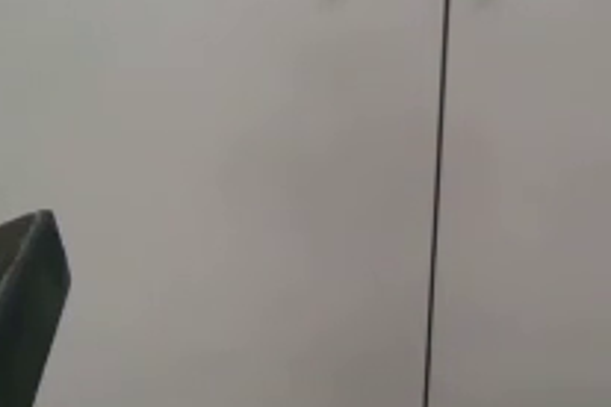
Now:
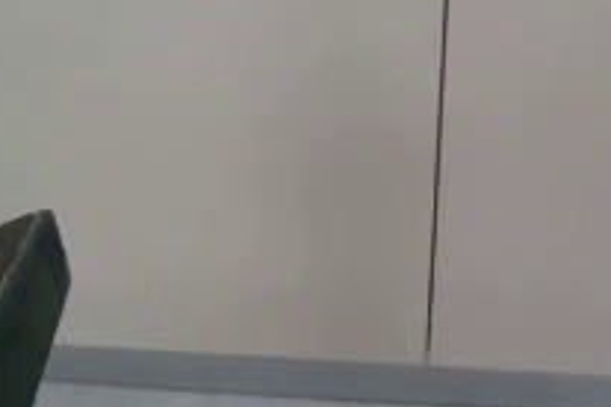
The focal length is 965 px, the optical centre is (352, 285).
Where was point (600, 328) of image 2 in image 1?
out of view
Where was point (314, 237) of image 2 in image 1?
[294, 339]
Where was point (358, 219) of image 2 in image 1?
[344, 321]
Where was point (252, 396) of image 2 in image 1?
out of view
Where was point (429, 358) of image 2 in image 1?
out of view
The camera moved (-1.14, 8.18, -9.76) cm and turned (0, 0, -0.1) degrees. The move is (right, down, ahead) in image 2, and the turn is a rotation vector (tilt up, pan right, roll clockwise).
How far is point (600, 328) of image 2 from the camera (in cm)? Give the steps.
In image 1: out of view, so can't triangulate
Depth ≈ 86.6 cm
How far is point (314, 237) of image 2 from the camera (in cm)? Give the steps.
In image 1: (294, 339)
Lens distortion: small
Without the rotation = (294, 339) rotated by (0, 0, 0.1) degrees = (294, 339)
Disparity in y = 339 − 237 = 102 px
Pixels from centre = 339 − 285 = 54 px
Depth = (focal length × move down − pixels from centre × move ahead) ÷ disparity = (965 × 8.18 − 54 × (-9.76)) ÷ 102 = (7893.7 − (-527.04)) ÷ 102 = 8420.74 ÷ 102 = 82.6 cm
